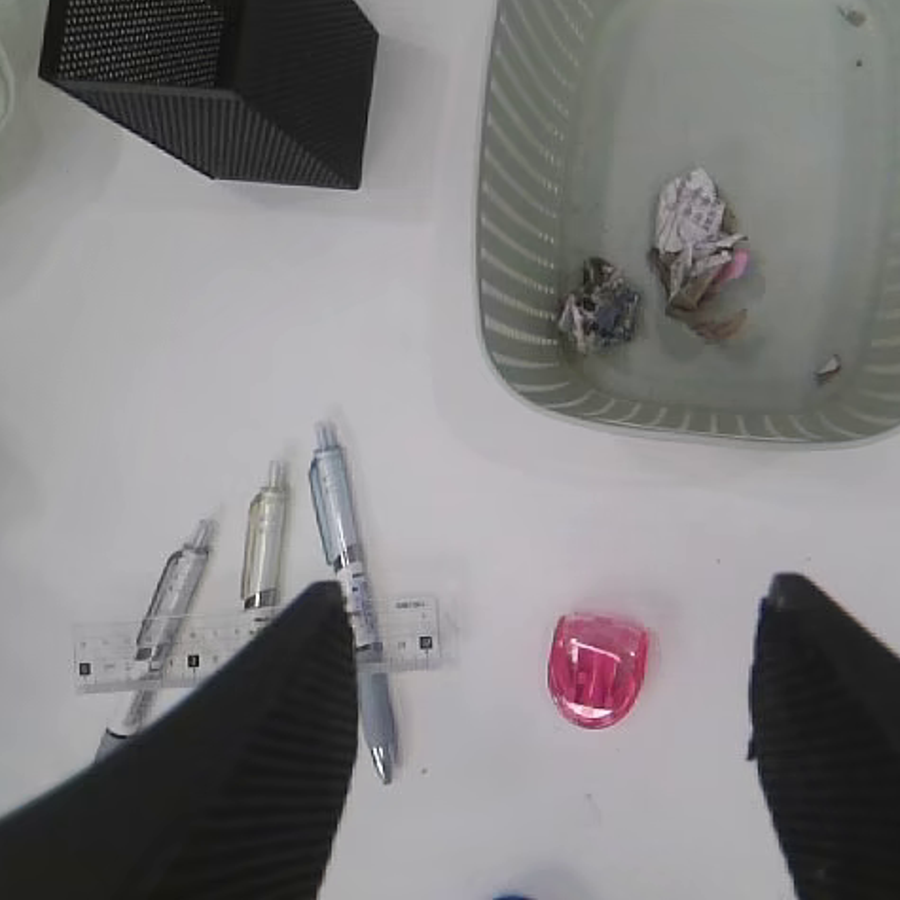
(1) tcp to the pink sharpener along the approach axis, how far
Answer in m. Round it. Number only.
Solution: 0.19
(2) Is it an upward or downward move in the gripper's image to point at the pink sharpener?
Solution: down
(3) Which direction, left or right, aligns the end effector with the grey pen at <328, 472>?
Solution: left
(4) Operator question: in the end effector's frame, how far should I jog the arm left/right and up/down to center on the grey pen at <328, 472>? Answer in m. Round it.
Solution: 0.09 left and 0.11 down
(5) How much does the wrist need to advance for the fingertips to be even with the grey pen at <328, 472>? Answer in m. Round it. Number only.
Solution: 0.25
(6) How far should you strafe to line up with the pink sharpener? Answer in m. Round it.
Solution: 0.02 right
